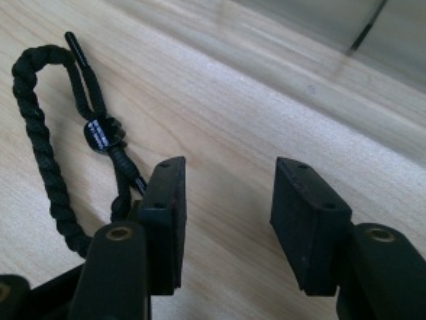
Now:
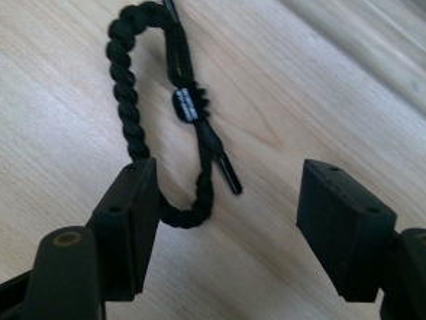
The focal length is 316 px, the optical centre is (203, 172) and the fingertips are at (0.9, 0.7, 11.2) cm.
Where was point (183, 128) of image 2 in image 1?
[102, 161]
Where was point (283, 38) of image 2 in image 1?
[184, 67]
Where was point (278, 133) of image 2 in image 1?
[194, 152]
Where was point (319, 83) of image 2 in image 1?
[224, 99]
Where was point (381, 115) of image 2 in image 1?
[288, 119]
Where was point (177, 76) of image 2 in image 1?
[88, 110]
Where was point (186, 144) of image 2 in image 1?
[106, 176]
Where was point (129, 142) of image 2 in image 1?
[45, 179]
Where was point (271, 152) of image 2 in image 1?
[190, 171]
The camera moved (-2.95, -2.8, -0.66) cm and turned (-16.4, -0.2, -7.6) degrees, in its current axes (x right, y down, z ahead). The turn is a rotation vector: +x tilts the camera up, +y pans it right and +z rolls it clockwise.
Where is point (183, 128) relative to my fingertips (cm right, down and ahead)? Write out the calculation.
In image 1: (102, 161)
Lens distortion: small
Corrected for the turn = (102, 161) rotated by (16.4, 0.2, 7.6) degrees = (106, 53)
Disparity in x = 106 - 183 = -77 px
Pixels from centre = 106 - 203 = -97 px
Depth = (focal length * move right - pixels from centre * move ahead) / disparity = (316 * (-2.95) - (-97) * (-0.66)) / (-77) = (-932.2 - 64.02) / (-77) = -996.22 / (-77) = 12.9 cm
Right of the camera = (x - centre x) * depth / focal length = (183 - 203) * 12.9 / 316 = -0.8 cm
Down from the camera = (y - centre y) * depth / focal length = (128 - 172) * 12.9 / 316 = -1.8 cm
From the fingertips = (right, down, depth) - fingertips = (-0.8, -1.8, 12.9) - (0.9, 0.7, 11.2) = (-1.7, -2.5, 1.7) cm
Between the fingers? no
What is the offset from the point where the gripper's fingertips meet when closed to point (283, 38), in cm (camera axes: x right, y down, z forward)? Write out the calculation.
In image 1: (184, 67)
Lens distortion: small
Corrected for the turn = (184, 67) rotated by (16.4, 0.2, 7.6) degrees = (205, -49)
Disparity in y = -49 - 38 = -87 px
Pixels from centre = -49 - 172 = -221 px
Depth = (focal length * move down - pixels from centre * move ahead) / disparity = (316 * (-2.8) - (-221) * (-0.66)) / (-87) = (-884.8 - 145.86) / (-87) = -1030.66 / (-87) = 11.8 cm
Right of the camera = (x - centre x) * depth / focal length = (283 - 203) * 11.8 / 316 = 3.0 cm
Down from the camera = (y - centre y) * depth / focal length = (38 - 172) * 11.8 / 316 = -5.0 cm
From the fingertips = (right, down, depth) - fingertips = (3.0, -5.0, 11.8) - (0.9, 0.7, 11.2) = (2.1, -5.7, 0.6) cm
Between the fingers? no
